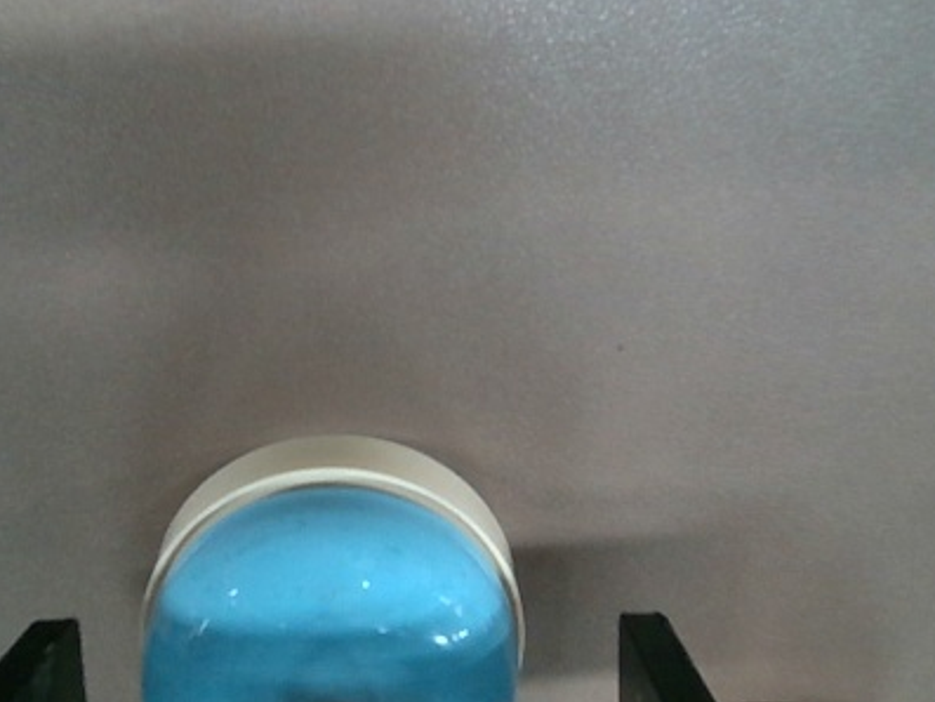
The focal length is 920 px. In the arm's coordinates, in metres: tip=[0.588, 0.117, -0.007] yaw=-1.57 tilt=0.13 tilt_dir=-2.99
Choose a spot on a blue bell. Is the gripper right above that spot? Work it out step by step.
Blue bell: at (330, 641)
Going straight down, the gripper lands at: (350, 632)
Offset right in the picture: about -0.001 m
Offset up in the picture: about 0.022 m
Picture right, in the arm's axes = (cos(yaw), sin(yaw)) = (cos(-1.57), sin(-1.57)) = (0.001, -1.000)
Picture up, in the arm's axes = (-sin(yaw), cos(yaw)) = (1.000, 0.001)
Move = offset right * picture right + offset up * picture up = -0.001 * (0.001, -1.000) + 0.022 * (1.000, 0.001) = (0.022, 0.001) m
Target = tip + move = (0.588, 0.117) + (0.022, 0.001) = (0.610, 0.118) m
Length of the move = sqrt(0.022^2 + 0.001^2) = 0.022 m
Lined up (within 0.02 m)? 0.022 >= 0.02, so no
